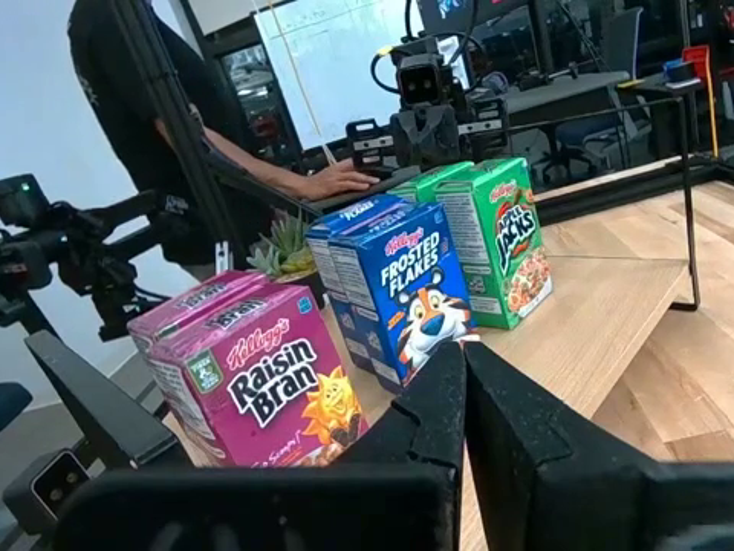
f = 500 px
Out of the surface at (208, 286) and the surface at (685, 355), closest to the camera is the surface at (208, 286).
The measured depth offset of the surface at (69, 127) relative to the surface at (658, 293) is 2495mm.
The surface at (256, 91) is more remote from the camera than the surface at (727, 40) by 2055mm.
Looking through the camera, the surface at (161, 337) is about 253mm away.
